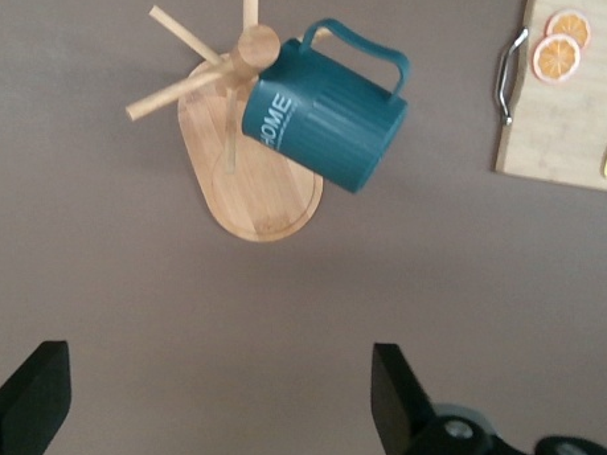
Question: how much left or right till im lined up with the dark teal cup
I need it in mm. Roughly is fine.
Answer: Around 49 mm right.

Question: If we only count the gripper's forward direction, how far is the dark teal cup from the fingertips? I need it in mm. Roughly is fine.
Answer: It's 186 mm.

